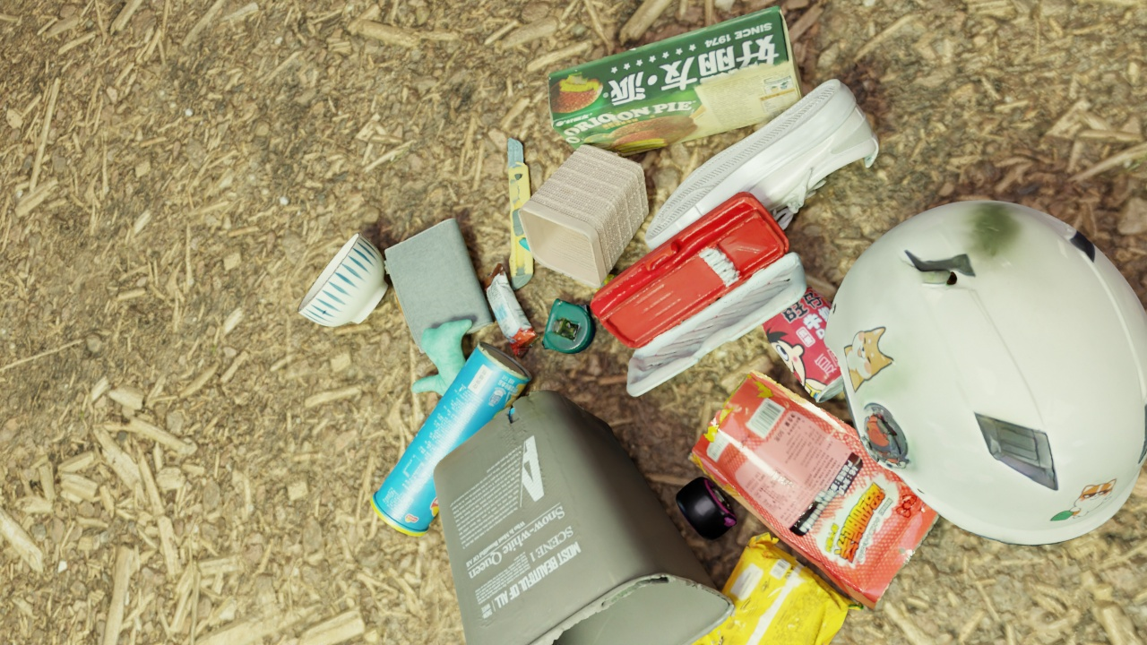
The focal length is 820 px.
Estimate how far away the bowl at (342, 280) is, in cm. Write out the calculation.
Edge pixels: (378, 249), (319, 324)
True size ~ 11.3 cm
Size in pixels = sqrt((378 - 319)**2 + (324 - 249)**2) = 95 px
Depth = focal length * true size / size in pixels = 820 * 11.3 / 95 = 97.5 cm
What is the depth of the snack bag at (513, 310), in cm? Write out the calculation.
Edge pixels: (490, 274), (527, 350)
True size ~ 9.4 cm
Size in pixels = sqrt((527 - 490)**2 + (350 - 274)**2) = 85 px
Depth = focal length * true size / size in pixels = 820 * 9.4 / 85 = 90.7 cm
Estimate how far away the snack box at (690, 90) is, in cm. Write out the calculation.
Edge pixels: (553, 128), (792, 56)
True size ~ 25.4 cm
Size in pixels = sqrt((792 - 553)**2 + (128 - 56)**2) = 250 px
Depth = focal length * true size / size in pixels = 820 * 25.4 / 250 = 83.3 cm
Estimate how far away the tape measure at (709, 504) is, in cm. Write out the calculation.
Edge pixels: (686, 484), (726, 533)
True size ~ 5.9 cm
Size in pixels = sqrt((726 - 686)**2 + (533 - 484)**2) = 63 px
Depth = focal length * true size / size in pixels = 820 * 5.9 / 63 = 76.8 cm
